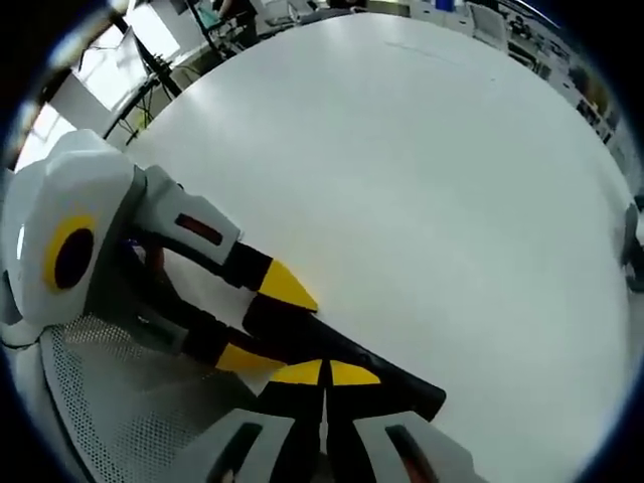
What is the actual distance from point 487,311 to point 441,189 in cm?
10.8

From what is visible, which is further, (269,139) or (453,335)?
(269,139)

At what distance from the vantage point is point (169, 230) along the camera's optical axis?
0.086 meters

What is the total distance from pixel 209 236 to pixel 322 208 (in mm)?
96

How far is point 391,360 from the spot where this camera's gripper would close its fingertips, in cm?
4.0

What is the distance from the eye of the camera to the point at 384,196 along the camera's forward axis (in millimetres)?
164

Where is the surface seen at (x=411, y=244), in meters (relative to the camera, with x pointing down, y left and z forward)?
(-0.011, -0.066, 0.150)

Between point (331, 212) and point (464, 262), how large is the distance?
113mm

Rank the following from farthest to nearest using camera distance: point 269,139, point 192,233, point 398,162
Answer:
point 269,139 > point 398,162 > point 192,233

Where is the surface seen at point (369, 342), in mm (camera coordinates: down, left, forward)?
(59, -32, 137)

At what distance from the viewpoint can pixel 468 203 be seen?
149 millimetres

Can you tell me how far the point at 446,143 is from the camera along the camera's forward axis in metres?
0.168

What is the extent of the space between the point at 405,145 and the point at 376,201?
7.4 cm

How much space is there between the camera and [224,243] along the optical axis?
0.353ft

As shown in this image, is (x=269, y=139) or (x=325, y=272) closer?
(x=325, y=272)

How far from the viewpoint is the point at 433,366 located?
0.123 metres

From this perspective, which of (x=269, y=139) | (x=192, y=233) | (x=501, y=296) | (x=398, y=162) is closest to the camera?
(x=192, y=233)

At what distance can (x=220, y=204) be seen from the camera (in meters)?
0.194

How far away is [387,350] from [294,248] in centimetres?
10.4

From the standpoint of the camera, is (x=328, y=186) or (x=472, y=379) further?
(x=328, y=186)

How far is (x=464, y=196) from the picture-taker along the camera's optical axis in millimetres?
151

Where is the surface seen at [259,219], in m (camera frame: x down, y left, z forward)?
(-0.034, 0.057, 0.180)

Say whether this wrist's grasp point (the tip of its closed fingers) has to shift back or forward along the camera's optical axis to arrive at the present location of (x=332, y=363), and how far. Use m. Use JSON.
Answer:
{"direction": "back", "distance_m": 0.029}

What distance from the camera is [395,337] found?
135 mm

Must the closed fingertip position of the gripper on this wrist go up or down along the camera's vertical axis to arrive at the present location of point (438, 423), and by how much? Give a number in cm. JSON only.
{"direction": "down", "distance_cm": 7.0}

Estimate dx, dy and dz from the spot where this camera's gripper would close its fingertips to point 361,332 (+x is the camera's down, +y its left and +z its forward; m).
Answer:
(-0.004, -0.015, 0.012)

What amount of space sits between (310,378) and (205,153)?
0.286 meters
